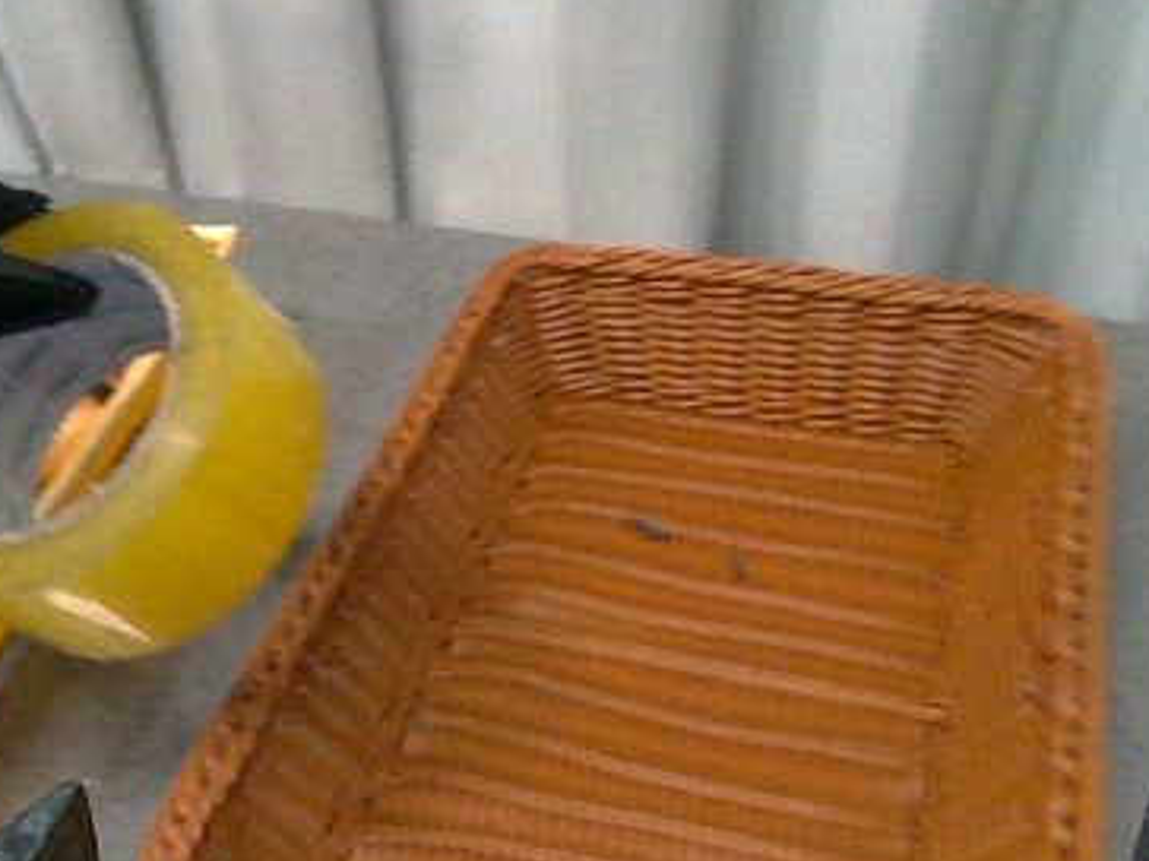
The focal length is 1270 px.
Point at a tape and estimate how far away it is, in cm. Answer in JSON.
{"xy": [128, 568], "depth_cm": 29.2}
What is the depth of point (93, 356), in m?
0.364
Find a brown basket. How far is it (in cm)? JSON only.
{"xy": [644, 786], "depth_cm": 40.8}
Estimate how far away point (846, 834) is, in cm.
39.0
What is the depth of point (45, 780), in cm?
44.4
